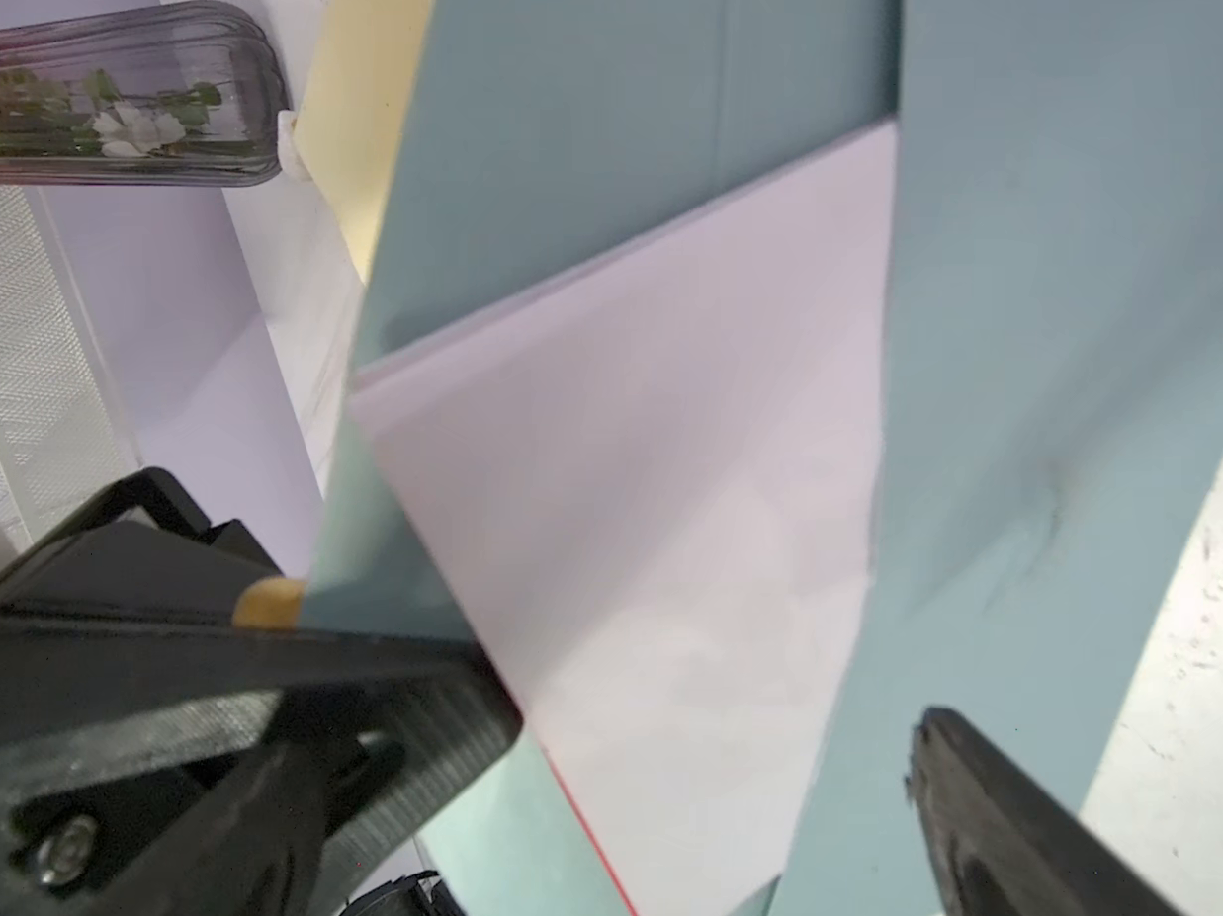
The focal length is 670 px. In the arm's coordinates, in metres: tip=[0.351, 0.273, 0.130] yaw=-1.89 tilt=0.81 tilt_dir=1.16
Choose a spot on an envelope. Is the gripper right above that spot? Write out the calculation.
Envelope: pixel (1115, 98)
Going straight down, the gripper lands at: (950, 452)
Offset right in the image: about 0.026 m
Offset up in the image: about 0.080 m
Image right, in the arm's axes = (cos(yaw), sin(yaw)) = (cos(-1.89), sin(-1.89)) = (-0.314, -0.949)
Image up, in the arm's axes = (-sin(yaw), cos(yaw)) = (0.949, -0.314)
Move = offset right * image right + offset up * image up = 0.026 * (-0.314, -0.949) + 0.080 * (0.949, -0.314) = (0.068, -0.050) m
Goal = tip + move = (0.351, 0.273) + (0.068, -0.050) = (0.419, 0.223) m
Length of the move = sqrt(0.068^2 + (-0.050)^2) = 0.084 m
Lined up (within 0.02 m)? 0.084 >= 0.02, so no
